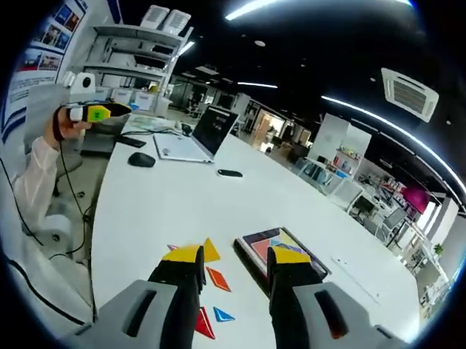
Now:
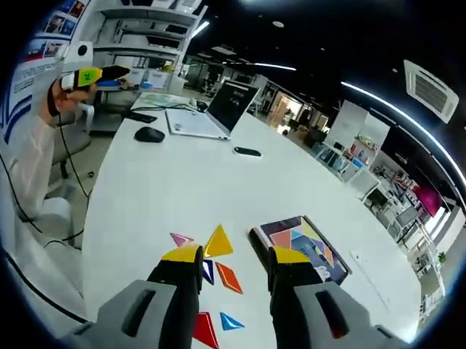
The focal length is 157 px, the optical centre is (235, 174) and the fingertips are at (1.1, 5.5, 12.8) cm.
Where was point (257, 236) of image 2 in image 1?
[240, 246]
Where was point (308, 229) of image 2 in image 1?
[286, 238]
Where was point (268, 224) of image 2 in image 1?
[249, 235]
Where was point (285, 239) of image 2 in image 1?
[264, 247]
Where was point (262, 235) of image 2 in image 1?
[244, 244]
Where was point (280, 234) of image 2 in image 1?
[260, 243]
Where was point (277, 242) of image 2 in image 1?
[258, 250]
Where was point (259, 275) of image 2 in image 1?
[246, 277]
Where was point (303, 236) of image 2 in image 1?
[282, 244]
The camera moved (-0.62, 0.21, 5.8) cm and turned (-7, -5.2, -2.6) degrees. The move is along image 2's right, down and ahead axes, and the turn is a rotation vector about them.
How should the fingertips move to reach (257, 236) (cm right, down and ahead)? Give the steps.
Same point in image 1: (240, 246)
Lens distortion: too large to triangulate
Depth by eye ≈ 26.1 cm
Right of the camera ≈ 3.9 cm
Down from the camera ≈ 11.0 cm
From the fingertips = (right, down, depth) - fingertips = (3.9, 11.0, 26.1) - (1.1, 5.5, 12.8) = (2.8, 5.5, 13.3) cm
If I closed now, would that point be between the fingertips? no
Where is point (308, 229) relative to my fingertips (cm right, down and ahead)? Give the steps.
Same point in image 1: (286, 238)
Lens distortion: too large to triangulate
Depth by eye ≈ 31.5 cm
Right of the camera ≈ 16.5 cm
Down from the camera ≈ 12.5 cm
From the fingertips = (right, down, depth) - fingertips = (16.5, 12.5, 31.5) - (1.1, 5.5, 12.8) = (15.4, 7.0, 18.7) cm
If I closed now, would that point be between the fingertips? no
